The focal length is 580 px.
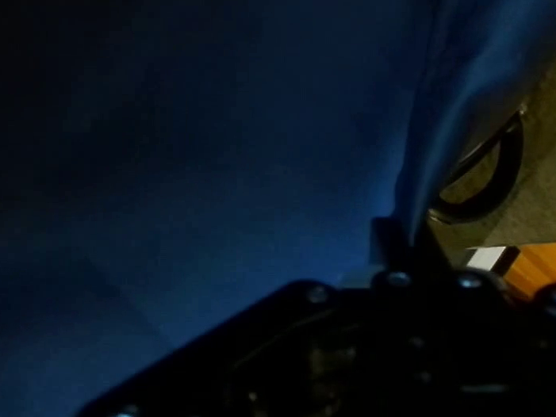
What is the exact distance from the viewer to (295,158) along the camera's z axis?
216mm

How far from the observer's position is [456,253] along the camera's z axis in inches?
49.91

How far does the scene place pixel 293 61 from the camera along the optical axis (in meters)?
0.212

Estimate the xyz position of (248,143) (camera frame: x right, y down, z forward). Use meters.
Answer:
(-0.011, -0.024, 0.216)

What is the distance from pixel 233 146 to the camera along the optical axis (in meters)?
0.216

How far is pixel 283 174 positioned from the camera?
0.710 feet

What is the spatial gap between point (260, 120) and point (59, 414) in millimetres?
124

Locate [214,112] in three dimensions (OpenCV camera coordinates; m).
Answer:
(-0.023, -0.036, 0.214)

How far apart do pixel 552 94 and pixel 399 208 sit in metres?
0.583

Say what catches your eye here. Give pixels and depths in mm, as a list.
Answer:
- curtain (254, 103): 214 mm

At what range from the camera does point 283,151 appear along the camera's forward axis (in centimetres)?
21.6

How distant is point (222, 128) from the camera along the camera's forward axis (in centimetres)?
21.4

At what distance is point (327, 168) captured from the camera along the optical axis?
0.215 metres
